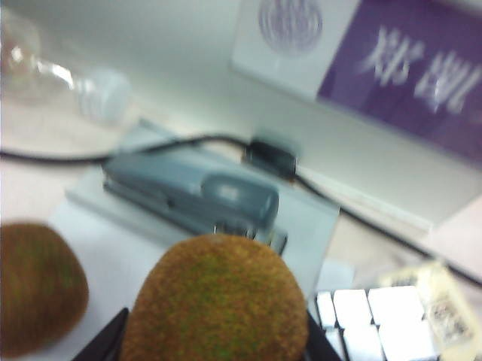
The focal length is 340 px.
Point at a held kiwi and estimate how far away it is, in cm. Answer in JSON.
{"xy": [215, 300], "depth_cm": 8.1}
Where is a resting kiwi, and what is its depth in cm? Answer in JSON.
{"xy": [38, 286], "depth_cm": 16.3}
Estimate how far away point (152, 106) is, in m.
0.301
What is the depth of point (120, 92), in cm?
25.9
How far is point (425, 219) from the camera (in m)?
0.271
